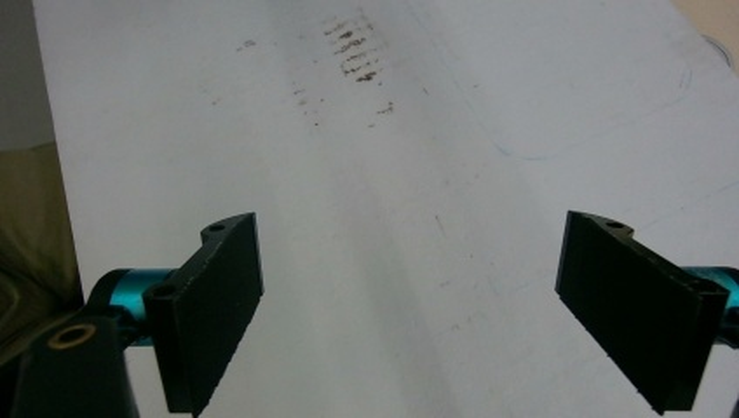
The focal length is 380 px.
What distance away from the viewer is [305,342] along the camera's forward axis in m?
0.242

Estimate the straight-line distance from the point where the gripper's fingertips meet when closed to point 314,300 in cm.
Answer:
15.4

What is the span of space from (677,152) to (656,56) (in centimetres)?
8.6

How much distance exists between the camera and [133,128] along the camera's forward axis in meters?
0.291

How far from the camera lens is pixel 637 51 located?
0.306 metres

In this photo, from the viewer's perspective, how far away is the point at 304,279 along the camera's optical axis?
0.833 ft

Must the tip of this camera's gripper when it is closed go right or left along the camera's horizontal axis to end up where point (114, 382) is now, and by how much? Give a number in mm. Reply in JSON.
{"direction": "left", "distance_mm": 42}

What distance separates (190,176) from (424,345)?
0.203 meters

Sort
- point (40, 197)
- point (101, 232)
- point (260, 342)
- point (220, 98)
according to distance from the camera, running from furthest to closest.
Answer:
point (40, 197) → point (220, 98) → point (101, 232) → point (260, 342)

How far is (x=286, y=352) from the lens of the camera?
24.0 centimetres

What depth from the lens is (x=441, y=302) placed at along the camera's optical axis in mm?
248

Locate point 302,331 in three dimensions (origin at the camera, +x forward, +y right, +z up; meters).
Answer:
(0.244, -0.043, -0.079)

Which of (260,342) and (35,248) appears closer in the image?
(260,342)

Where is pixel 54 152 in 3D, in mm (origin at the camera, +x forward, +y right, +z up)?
(400, -334, 60)

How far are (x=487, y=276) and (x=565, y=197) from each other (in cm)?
8.2

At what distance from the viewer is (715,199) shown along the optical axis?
0.266 meters

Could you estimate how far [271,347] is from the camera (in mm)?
241

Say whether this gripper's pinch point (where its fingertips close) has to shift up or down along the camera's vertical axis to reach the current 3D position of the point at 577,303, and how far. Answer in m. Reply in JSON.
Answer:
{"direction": "down", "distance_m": 0.017}

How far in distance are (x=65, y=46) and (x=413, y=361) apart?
14.80 inches

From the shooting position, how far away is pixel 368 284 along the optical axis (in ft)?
0.827

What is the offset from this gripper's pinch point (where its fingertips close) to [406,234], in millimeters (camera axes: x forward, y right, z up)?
(150, 17, -11)

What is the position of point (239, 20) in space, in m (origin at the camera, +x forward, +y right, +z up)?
(0.321, -0.110, 0.161)

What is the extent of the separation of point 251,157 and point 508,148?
190 millimetres

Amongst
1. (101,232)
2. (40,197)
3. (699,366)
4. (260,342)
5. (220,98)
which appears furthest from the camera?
(40,197)

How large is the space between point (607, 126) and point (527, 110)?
61 mm

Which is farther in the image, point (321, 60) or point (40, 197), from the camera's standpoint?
point (40, 197)
